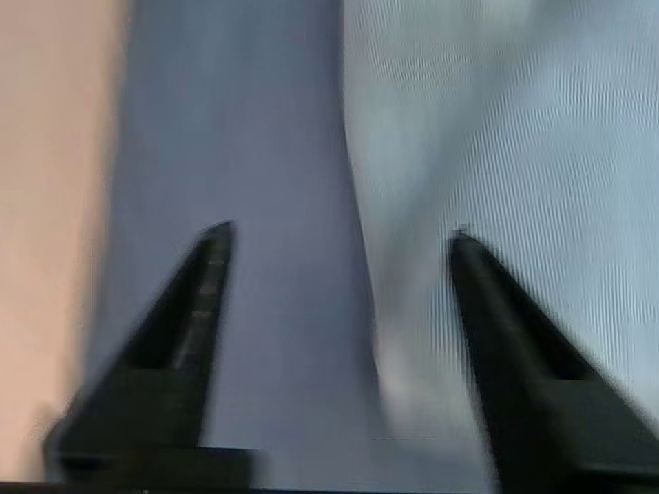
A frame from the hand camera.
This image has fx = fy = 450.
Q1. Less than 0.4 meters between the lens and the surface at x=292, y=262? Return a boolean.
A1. true

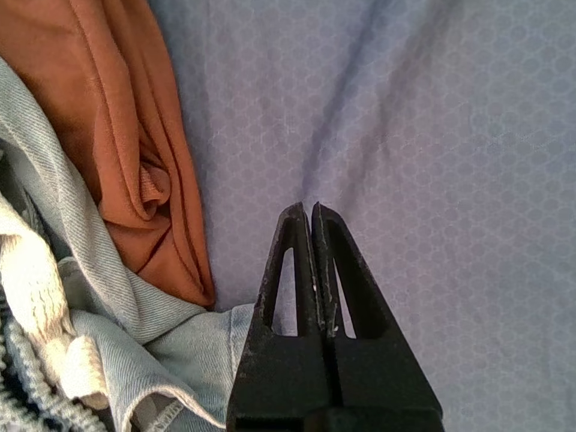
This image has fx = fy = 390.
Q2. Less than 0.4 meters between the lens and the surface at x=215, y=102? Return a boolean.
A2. true

